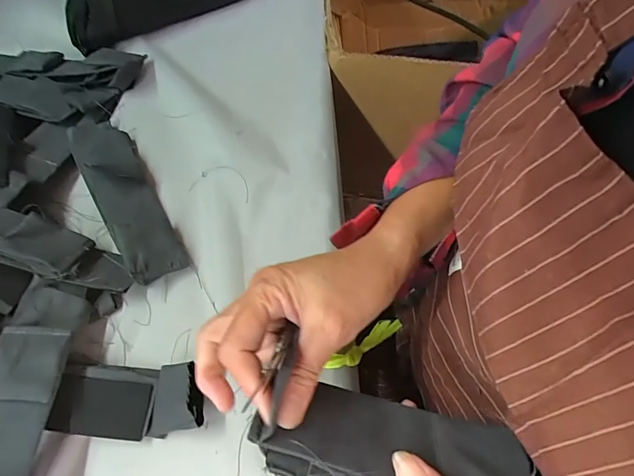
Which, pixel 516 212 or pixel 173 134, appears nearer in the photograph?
pixel 516 212

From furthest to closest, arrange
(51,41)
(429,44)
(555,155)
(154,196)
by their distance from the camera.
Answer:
(429,44)
(51,41)
(154,196)
(555,155)

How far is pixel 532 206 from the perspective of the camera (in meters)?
0.17

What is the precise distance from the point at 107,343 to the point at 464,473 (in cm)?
27.2

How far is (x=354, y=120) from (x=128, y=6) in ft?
1.00

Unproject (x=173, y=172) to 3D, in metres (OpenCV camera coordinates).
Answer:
(-0.139, -0.063, 0.402)

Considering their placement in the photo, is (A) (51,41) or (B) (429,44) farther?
(B) (429,44)

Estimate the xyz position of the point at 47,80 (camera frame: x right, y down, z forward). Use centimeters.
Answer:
(-27.4, -16.0, 42.5)

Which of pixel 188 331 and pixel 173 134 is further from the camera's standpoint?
pixel 173 134

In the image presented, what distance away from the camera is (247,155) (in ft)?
1.31

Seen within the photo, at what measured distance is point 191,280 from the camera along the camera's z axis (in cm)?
35.3

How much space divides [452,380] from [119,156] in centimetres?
34.6

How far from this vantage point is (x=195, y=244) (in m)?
0.37

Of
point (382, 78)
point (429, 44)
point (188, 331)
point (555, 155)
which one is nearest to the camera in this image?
point (555, 155)

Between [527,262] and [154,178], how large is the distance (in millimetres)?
340

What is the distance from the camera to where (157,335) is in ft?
1.10

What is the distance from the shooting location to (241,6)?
0.51m

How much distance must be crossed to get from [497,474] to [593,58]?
0.20 metres

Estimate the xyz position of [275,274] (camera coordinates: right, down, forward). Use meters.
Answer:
(-0.023, 0.020, 0.232)

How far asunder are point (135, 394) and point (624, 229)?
30.9 cm

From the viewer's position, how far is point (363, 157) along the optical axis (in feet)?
2.09

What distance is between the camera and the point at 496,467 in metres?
0.22

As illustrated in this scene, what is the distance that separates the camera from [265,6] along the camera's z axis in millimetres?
524
